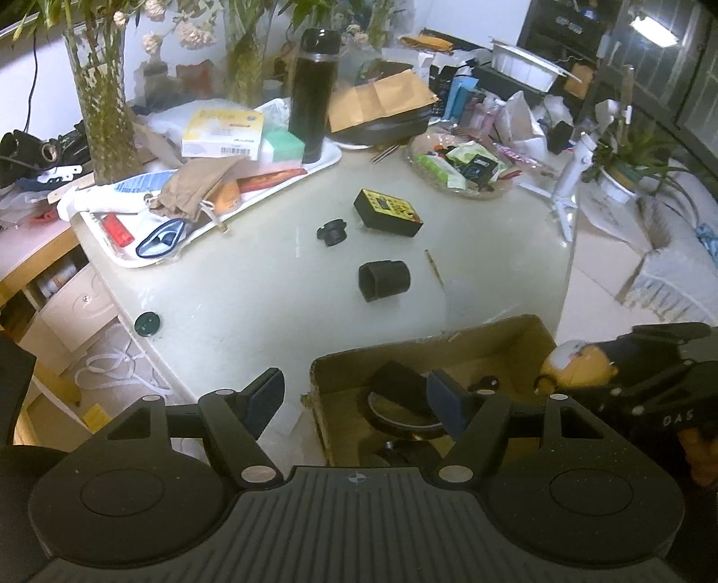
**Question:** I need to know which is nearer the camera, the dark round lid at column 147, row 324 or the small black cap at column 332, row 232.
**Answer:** dark round lid

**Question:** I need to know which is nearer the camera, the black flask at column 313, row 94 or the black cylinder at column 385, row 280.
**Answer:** black cylinder

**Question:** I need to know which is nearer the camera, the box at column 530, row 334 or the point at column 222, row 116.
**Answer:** box at column 530, row 334

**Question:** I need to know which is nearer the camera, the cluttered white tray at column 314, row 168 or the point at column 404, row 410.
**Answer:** point at column 404, row 410

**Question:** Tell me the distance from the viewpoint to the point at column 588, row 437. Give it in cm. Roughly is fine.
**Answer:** 7

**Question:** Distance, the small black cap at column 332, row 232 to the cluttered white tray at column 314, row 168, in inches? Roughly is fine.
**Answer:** 7

